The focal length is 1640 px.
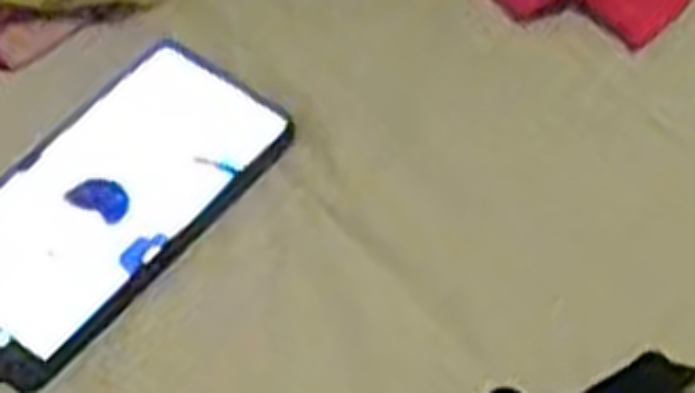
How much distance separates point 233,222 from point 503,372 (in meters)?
0.129

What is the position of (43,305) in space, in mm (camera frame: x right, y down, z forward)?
(-117, 42, 648)

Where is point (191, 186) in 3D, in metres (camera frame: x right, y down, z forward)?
(-0.064, -0.004, 0.681)

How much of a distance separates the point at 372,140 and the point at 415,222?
45 millimetres

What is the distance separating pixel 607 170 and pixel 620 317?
0.073 meters

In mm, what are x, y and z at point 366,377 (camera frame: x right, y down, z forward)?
(7, 69, 628)

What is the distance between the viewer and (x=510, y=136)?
0.692 metres

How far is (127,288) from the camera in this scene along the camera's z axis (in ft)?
2.149

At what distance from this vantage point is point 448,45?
2.339ft

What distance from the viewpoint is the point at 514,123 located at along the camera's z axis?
69.5 cm

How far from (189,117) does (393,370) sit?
0.149 m

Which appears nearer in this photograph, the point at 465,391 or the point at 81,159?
the point at 465,391

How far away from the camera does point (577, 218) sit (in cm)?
67.0

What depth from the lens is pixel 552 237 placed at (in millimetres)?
664

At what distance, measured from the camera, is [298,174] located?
68.8 centimetres

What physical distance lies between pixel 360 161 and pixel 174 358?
117 millimetres

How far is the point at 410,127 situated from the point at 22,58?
0.169 meters

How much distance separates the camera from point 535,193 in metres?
0.676

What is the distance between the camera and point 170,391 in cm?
63.0

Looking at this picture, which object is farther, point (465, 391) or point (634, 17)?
point (634, 17)
